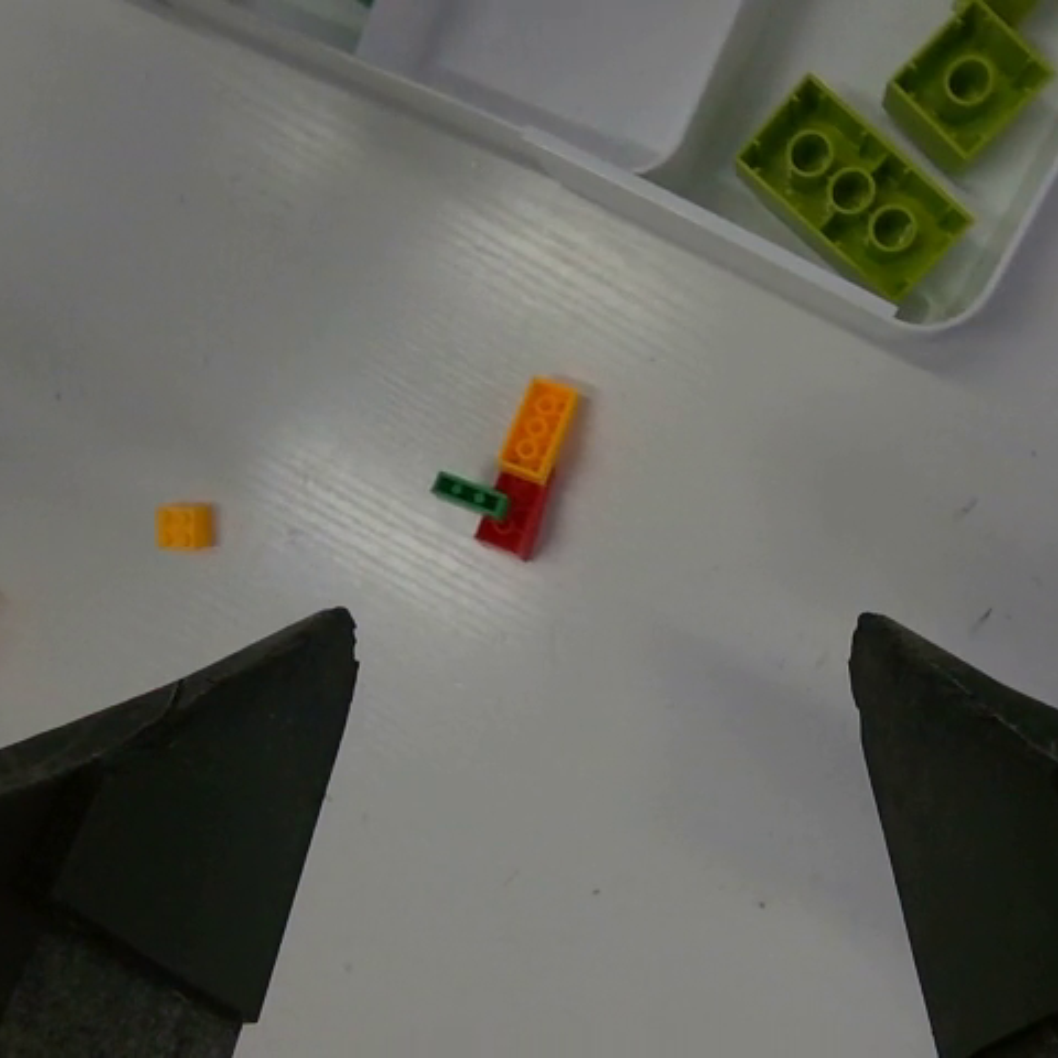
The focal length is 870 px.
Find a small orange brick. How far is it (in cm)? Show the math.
Position in the image: (184, 525)
Endpoints: (155, 526), (212, 526)
Apparent size = 212 - 155 = 57 px
True size ≈ 2.0 cm
Distance = focal length × true size / apparent size = 870 × 2.0 / 57 = 30.5 cm
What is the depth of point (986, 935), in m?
0.092
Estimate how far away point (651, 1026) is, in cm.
31.2
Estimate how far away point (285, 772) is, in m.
0.121
